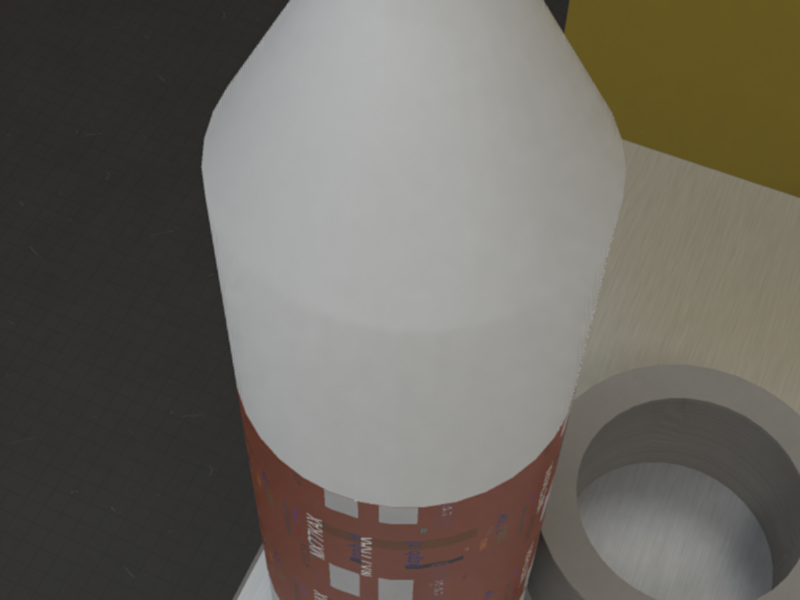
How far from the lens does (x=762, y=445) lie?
0.46m

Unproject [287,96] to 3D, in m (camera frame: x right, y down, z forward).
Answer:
(-0.021, -0.037, 0.246)

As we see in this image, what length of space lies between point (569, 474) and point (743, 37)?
1.178 feet

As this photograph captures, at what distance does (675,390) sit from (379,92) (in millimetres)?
258

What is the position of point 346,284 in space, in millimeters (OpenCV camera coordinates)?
(-10, -3, 252)

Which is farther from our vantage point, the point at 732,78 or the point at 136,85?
the point at 136,85

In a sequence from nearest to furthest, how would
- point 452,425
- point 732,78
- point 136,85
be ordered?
point 452,425
point 732,78
point 136,85

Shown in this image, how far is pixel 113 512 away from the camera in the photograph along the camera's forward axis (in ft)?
3.83

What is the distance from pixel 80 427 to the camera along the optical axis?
121.4cm

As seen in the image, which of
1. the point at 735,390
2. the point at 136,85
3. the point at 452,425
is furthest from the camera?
the point at 136,85

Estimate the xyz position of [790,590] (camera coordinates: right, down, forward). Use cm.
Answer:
(12.3, 9.1, 42.2)

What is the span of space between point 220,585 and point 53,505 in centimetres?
16.7

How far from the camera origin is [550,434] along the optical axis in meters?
0.33

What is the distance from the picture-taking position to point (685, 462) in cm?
49.7

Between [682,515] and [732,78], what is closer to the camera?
[682,515]

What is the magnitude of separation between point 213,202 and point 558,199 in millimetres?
69

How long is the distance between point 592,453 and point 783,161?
1.208 ft

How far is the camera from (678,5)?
71.6cm

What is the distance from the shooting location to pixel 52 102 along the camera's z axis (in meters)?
1.43

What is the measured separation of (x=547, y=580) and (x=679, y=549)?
6.5 cm

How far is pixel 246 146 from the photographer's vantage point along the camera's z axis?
0.26 metres

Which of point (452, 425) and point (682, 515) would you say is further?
point (682, 515)

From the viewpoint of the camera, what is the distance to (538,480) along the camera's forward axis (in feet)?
1.13
